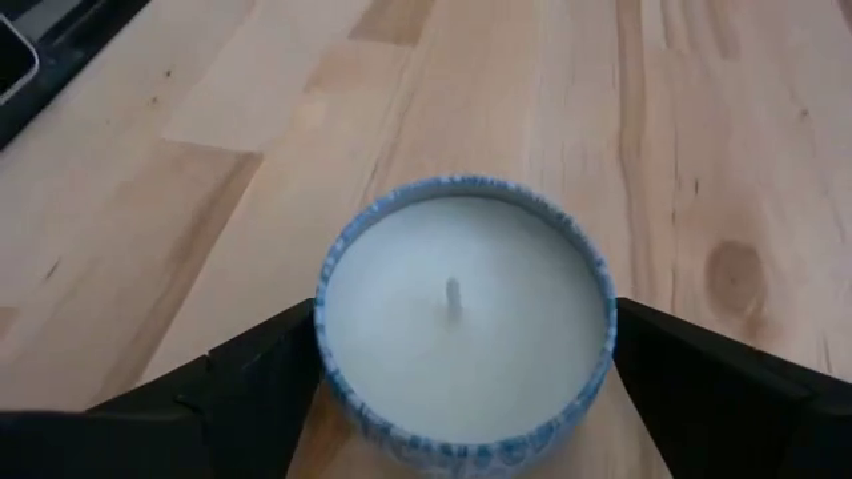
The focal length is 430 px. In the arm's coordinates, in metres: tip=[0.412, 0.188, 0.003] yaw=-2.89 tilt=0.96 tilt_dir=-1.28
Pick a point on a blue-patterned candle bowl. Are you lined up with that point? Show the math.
Blue-patterned candle bowl: pixel (463, 319)
Where the gripper would land, going straight down: (476, 313)
Error right in the image ≈ -0.004 m
Error up in the image ≈ -0.007 m
Image right, in the arm's axes = (cos(yaw), sin(yaw)) = (cos(-2.89), sin(-2.89)) = (-0.969, -0.249)
Image up, in the arm's axes = (-sin(yaw), cos(yaw)) = (0.249, -0.969)
Move = error right * image right + error up * image up = -0.004 * (-0.969, -0.249) + (-0.007) * (0.249, -0.969) = (0.002, 0.008) m
Target = tip + move = (0.412, 0.188) + (0.002, 0.008) = (0.414, 0.196) m
Length of the move = sqrt(0.002^2 + 0.008^2) = 0.008 m
Lined up (within 0.02 m)? 0.008 < 0.02, so yes
